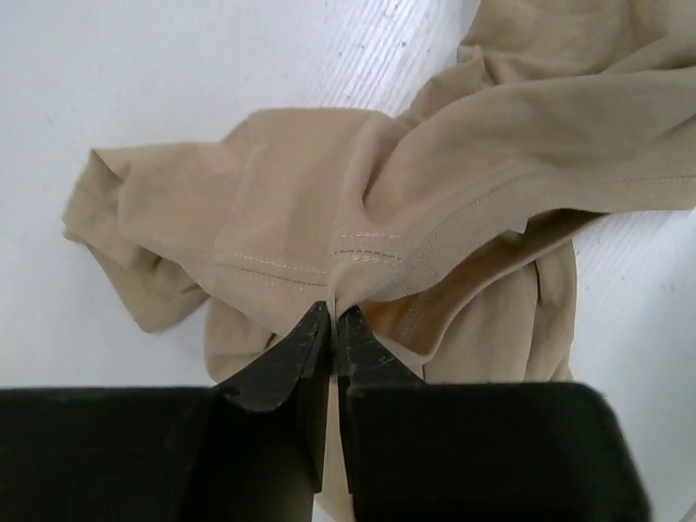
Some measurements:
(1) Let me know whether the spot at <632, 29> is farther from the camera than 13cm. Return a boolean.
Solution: true
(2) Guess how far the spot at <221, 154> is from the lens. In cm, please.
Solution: 25.0cm
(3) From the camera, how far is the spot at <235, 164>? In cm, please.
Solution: 24.4cm
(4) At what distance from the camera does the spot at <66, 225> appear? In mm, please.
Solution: 271mm
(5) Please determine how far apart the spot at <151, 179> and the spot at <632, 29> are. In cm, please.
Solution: 25.6cm
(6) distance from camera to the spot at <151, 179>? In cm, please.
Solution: 24.3cm
